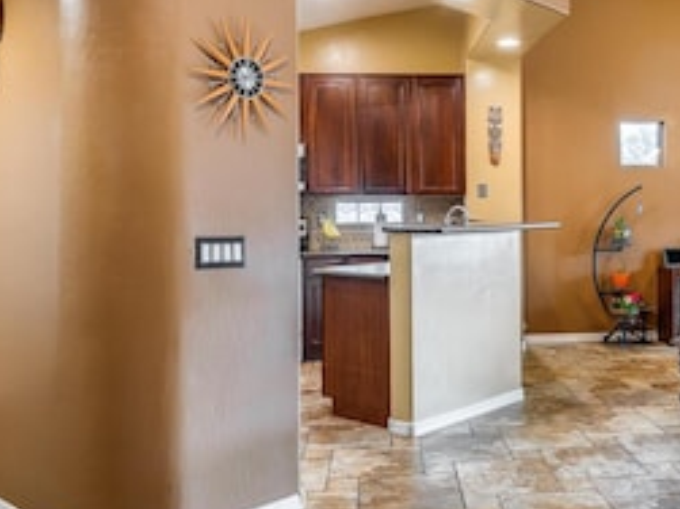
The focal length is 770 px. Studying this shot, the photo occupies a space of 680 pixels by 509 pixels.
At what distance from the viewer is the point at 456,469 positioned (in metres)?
3.76

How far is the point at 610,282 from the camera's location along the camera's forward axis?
6.84 meters

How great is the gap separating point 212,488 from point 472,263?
214 cm

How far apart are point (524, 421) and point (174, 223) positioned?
2.58 m

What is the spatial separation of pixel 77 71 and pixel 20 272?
855 mm

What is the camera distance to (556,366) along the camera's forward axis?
235 inches

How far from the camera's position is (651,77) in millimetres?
6870

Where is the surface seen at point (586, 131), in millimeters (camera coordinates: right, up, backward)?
(2338, 1160, -6861)

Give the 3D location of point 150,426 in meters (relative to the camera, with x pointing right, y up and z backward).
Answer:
(-0.65, -0.61, -2.98)

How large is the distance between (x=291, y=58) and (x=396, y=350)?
1870 millimetres

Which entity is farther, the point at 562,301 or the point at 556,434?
the point at 562,301

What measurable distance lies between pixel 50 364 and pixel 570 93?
5.26 metres

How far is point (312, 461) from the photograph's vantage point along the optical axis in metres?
3.98

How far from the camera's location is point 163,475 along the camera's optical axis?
9.80 feet

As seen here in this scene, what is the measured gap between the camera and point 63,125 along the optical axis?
9.98 feet

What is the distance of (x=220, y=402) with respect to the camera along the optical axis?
10.1ft

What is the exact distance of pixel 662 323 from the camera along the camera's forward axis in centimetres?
669

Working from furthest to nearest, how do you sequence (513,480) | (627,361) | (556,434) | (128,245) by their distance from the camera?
(627,361) > (556,434) > (513,480) > (128,245)

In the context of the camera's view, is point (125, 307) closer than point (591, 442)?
Yes

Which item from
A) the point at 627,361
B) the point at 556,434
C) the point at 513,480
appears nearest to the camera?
the point at 513,480

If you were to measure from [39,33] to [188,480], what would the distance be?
180 centimetres

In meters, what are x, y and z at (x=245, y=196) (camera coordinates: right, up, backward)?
(-0.35, 0.24, -3.10)

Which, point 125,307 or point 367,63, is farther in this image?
point 367,63
